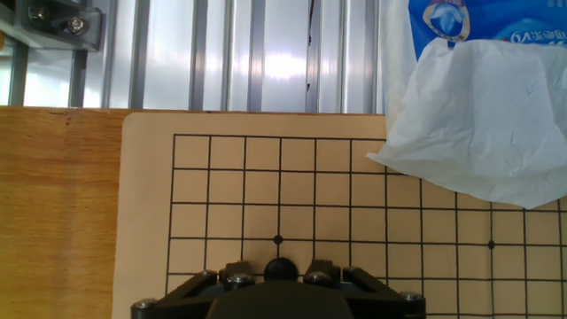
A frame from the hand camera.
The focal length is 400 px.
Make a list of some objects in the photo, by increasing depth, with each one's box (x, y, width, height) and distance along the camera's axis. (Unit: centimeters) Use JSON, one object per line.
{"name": "white tissue", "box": [369, 39, 198, 170], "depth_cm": 23.3}
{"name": "beige go board", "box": [113, 113, 454, 206], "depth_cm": 26.8}

